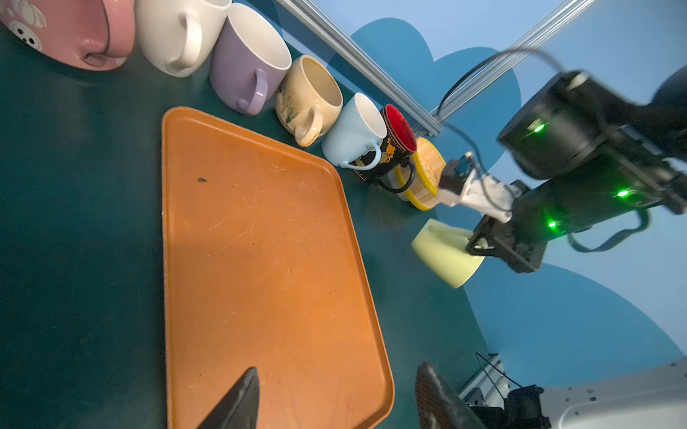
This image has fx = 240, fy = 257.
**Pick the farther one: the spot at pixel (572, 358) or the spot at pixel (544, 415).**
the spot at pixel (572, 358)

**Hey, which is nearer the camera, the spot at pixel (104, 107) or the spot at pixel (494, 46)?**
the spot at pixel (104, 107)

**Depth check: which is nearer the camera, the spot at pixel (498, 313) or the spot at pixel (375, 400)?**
the spot at pixel (375, 400)

